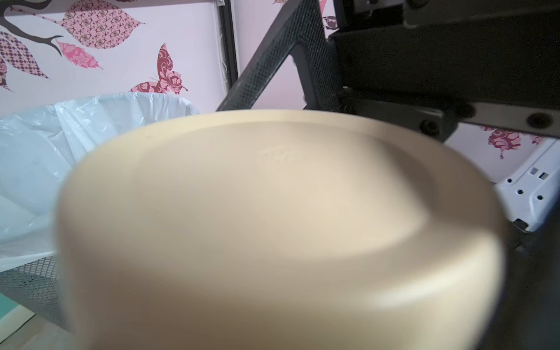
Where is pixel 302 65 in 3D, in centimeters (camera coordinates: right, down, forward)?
(1.0, -4.7, 9.9)

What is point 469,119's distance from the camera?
0.268 ft

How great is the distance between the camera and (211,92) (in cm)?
82.0

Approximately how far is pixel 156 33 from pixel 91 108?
1.258ft

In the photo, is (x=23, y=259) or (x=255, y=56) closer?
(x=255, y=56)

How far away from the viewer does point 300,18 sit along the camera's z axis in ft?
0.277

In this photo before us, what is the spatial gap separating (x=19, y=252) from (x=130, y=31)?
57.5cm

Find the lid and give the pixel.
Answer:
(268,230)

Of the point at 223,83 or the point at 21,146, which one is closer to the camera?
the point at 21,146

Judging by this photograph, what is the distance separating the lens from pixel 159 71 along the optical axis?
628 millimetres

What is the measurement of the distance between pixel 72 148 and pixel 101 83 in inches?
11.06

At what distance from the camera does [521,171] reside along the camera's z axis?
347 millimetres

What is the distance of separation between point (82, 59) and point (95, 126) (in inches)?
10.46

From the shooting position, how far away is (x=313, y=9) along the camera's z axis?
0.087m

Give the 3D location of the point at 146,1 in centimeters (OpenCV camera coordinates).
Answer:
(-34.2, -41.7, 53.8)

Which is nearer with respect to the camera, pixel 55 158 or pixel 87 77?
pixel 55 158

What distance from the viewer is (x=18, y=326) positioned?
344mm

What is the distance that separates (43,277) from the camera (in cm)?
20.0
